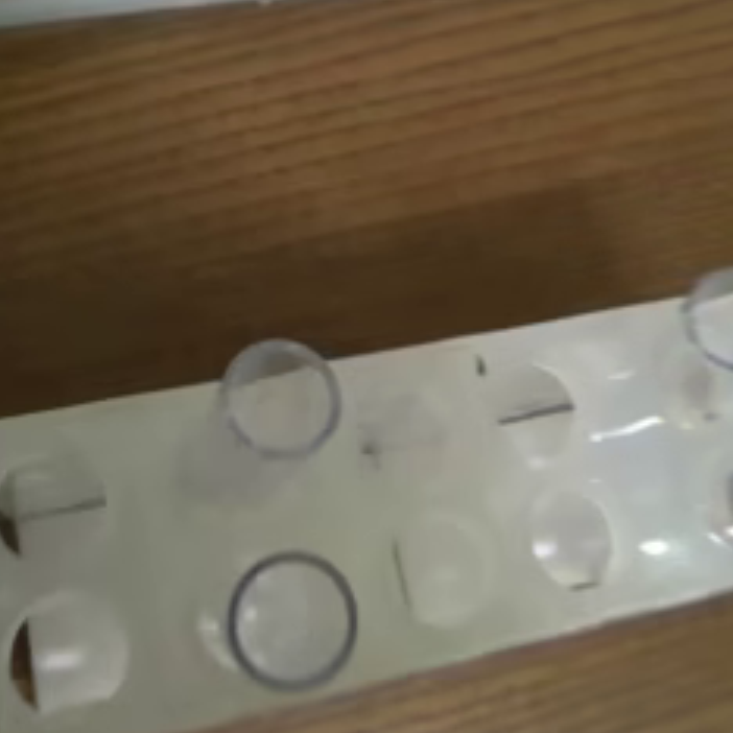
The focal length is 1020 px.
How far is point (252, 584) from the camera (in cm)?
16.6
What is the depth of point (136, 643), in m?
0.161
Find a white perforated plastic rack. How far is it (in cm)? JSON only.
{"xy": [264, 540], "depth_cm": 16.8}
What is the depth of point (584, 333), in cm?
18.8
